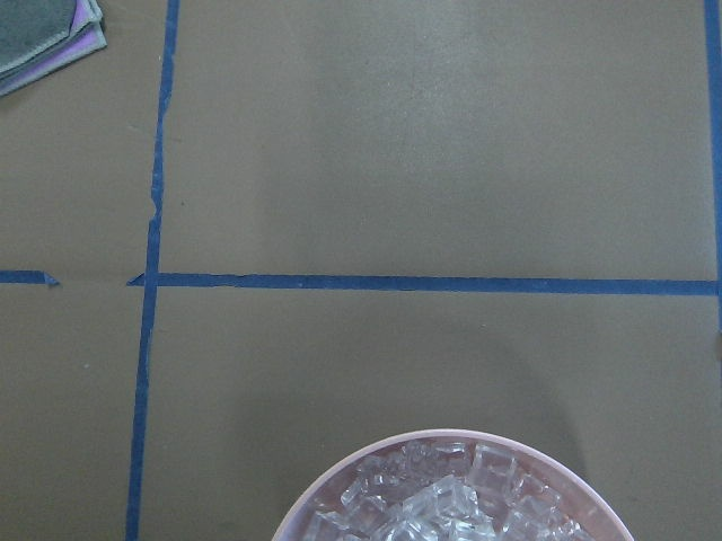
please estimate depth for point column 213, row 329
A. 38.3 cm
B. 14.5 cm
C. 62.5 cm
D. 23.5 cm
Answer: A
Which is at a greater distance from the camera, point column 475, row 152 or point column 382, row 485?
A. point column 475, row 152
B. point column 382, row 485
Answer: A
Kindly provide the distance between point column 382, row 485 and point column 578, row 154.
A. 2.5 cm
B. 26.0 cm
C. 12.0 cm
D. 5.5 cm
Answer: B
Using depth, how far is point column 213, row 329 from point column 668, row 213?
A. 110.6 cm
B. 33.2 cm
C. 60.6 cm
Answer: B
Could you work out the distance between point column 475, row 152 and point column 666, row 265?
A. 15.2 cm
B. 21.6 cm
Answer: A
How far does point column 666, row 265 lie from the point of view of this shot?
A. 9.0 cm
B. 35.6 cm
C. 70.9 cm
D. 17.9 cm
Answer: B
